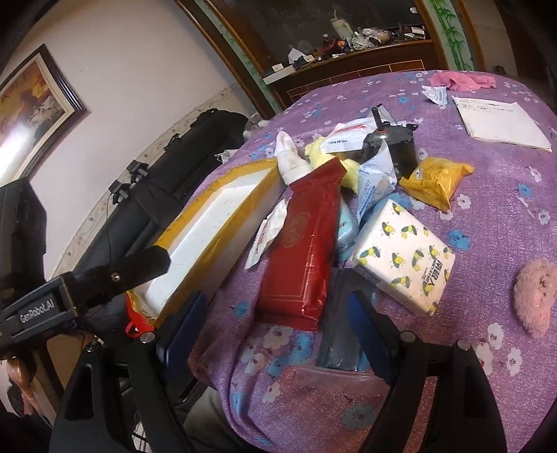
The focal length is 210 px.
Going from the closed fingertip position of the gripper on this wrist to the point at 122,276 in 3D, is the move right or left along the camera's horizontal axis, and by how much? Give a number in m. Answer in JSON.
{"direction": "left", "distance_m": 0.088}

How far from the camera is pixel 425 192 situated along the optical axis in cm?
17.4

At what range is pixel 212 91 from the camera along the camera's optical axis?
1.530 metres

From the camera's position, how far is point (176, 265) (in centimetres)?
34.6

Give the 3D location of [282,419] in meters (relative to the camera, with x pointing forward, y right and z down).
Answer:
(0.114, 0.004, 0.135)

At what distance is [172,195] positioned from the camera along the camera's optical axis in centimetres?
121.0

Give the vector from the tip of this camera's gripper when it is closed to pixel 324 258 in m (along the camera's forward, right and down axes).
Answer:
(0.042, 0.038, -0.018)

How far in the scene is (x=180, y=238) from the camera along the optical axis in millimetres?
398

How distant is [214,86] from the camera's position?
152.6cm

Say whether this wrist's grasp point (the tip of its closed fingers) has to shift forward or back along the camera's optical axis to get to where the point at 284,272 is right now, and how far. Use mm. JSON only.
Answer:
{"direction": "forward", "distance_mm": 56}

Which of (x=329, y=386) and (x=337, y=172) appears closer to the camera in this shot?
(x=329, y=386)

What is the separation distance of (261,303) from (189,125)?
172.4cm

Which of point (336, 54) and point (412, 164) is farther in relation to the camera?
point (336, 54)

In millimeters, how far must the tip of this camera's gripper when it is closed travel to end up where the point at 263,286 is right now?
72

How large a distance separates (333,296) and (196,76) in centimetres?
201.9

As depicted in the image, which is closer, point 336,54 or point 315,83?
point 336,54

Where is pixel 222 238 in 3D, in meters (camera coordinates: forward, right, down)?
(0.254, -0.065, 0.004)

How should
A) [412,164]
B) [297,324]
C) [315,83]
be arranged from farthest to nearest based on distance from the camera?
[315,83] → [412,164] → [297,324]

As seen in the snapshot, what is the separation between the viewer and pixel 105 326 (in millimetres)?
861

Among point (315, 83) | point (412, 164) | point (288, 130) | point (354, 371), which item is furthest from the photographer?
point (315, 83)

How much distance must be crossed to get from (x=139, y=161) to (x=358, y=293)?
1.631 m

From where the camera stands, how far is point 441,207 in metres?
0.165

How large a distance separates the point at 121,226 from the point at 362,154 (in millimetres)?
1302

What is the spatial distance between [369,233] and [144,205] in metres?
1.313

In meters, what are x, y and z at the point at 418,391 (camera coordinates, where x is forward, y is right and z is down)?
(0.042, 0.044, 0.048)

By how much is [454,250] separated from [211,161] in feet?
4.719

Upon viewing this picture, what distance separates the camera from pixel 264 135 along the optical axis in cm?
58.3
